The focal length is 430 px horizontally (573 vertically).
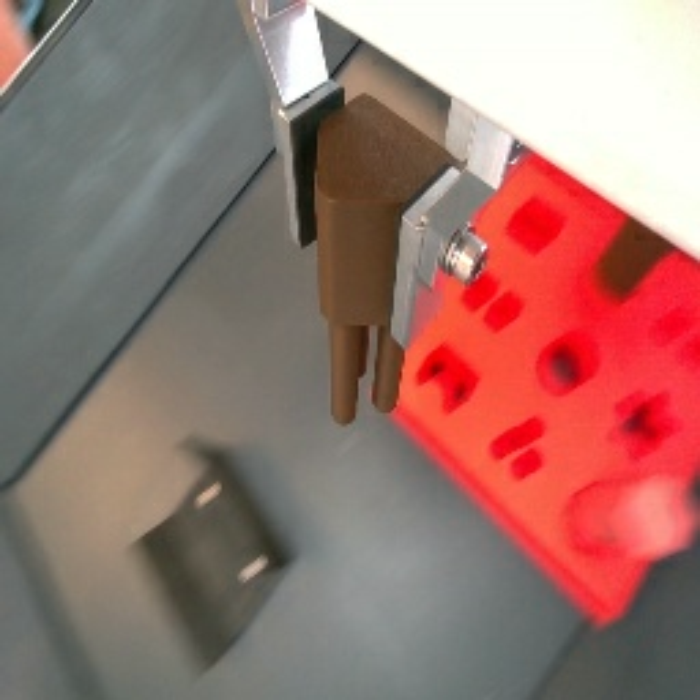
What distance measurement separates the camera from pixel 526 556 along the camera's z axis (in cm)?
38.3

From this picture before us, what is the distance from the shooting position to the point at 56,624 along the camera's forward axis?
45.3 cm

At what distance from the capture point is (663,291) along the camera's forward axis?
1.178 feet

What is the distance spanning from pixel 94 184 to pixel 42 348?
154mm

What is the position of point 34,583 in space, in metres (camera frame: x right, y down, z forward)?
(-0.338, 0.193, 0.465)

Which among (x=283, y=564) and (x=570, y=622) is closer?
(x=570, y=622)

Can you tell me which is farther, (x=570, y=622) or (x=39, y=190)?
(x=39, y=190)

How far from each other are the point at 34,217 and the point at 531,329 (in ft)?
1.693

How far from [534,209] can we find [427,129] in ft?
0.500

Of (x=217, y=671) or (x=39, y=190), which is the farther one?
(x=39, y=190)

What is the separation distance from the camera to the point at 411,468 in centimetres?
41.9

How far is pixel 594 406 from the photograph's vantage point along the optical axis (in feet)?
1.154

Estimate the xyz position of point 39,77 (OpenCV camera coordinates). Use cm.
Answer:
(-31.1, -21.0, 43.4)

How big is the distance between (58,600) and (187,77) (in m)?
0.459

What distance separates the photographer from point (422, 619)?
39.0 centimetres

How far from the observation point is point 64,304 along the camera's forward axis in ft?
1.584

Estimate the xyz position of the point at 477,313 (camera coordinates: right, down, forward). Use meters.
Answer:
(0.123, -0.025, 0.387)

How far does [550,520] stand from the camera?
341 mm

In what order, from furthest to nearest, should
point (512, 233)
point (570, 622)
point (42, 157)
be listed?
point (42, 157) > point (512, 233) > point (570, 622)

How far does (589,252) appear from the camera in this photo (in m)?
0.379

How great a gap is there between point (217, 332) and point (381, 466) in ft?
0.724

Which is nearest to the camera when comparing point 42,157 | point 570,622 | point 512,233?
point 570,622

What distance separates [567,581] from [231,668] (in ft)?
1.028
